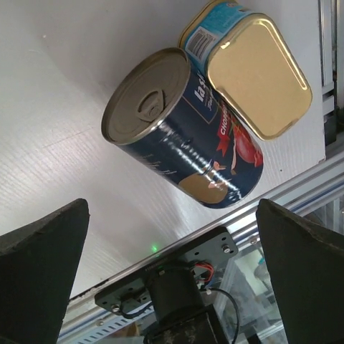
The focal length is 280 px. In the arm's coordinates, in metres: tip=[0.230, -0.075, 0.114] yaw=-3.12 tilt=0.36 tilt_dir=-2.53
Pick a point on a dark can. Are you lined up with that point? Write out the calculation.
Dark can: pixel (180, 140)
Going straight down, the gripper lands at: (154, 161)
Offset right in the image ≈ 0.016 m
Offset up in the image ≈ 0.016 m
Image right, in the arm's axes = (cos(yaw), sin(yaw)) = (cos(-3.12), sin(-3.12)) = (-1.000, -0.022)
Image up, in the arm's axes = (-sin(yaw), cos(yaw)) = (0.022, -1.000)
Move = offset right · image right + offset up · image up = 0.016 · (-1.000, -0.022) + 0.016 · (0.022, -1.000) = (-0.016, -0.016) m
Target = tip + move = (0.230, -0.075) + (-0.016, -0.016) = (0.214, -0.091) m
Distance to move = √((-0.016)² + (-0.016)²) = 0.023 m
Lined up (within 0.02 m)? 0.023 ≥ 0.02, so no
